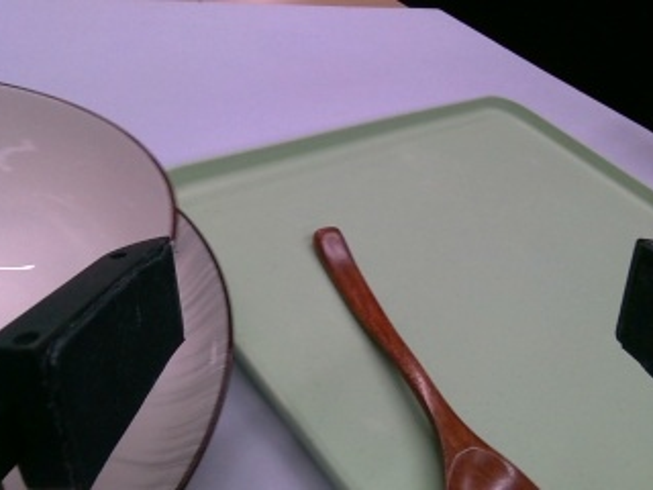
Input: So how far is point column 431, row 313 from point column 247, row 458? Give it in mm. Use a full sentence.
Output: The real-world distance between point column 431, row 313 and point column 247, row 458 is approximately 108 millimeters.
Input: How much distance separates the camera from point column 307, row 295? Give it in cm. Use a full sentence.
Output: Point column 307, row 295 lies at roughly 20 centimeters from the camera.
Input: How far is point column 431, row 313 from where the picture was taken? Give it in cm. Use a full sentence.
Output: The distance between the lens and point column 431, row 313 is 21 centimeters.
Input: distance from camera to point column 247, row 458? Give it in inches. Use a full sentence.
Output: The camera sees point column 247, row 458 at a depth of 6 inches.
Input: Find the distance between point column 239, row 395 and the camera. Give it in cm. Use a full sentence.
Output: The range from the camera to point column 239, row 395 is 16 centimeters.
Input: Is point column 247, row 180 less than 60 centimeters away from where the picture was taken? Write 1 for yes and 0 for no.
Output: 1
